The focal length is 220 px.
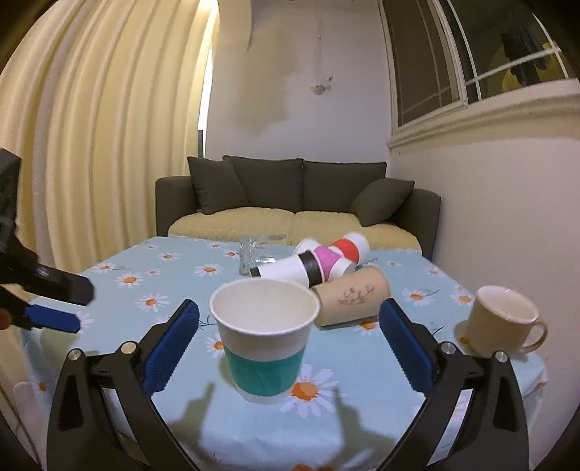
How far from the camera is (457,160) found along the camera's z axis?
680 mm

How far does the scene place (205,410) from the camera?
13.3 cm

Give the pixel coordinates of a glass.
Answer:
(259, 254)

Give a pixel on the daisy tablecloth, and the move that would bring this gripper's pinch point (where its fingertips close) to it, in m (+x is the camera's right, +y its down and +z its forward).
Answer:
(152, 286), offset (-0.229, 0.042, 0.193)

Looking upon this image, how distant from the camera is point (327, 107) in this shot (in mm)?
1389

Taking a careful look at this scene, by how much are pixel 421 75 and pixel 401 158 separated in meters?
0.590

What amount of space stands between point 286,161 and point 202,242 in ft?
3.232

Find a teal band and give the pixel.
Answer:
(266, 374)

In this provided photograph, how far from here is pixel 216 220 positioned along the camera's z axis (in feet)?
3.275

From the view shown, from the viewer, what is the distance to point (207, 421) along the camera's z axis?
123mm

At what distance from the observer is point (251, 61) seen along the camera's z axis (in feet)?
4.309

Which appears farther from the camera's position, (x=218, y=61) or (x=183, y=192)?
(x=218, y=61)

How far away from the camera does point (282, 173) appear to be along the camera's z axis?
136.1 cm

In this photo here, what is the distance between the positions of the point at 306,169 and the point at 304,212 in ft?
0.960

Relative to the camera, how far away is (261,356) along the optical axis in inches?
4.90

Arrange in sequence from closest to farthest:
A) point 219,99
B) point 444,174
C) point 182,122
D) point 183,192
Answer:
1. point 444,174
2. point 183,192
3. point 182,122
4. point 219,99

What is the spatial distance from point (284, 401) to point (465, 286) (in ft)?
2.751

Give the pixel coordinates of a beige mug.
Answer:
(502, 322)

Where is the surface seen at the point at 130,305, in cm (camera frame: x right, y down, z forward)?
(-23.3, 9.6, 26.0)

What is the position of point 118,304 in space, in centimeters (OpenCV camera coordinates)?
(-25.4, 9.7, 25.3)

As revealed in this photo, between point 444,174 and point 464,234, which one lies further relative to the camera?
point 444,174
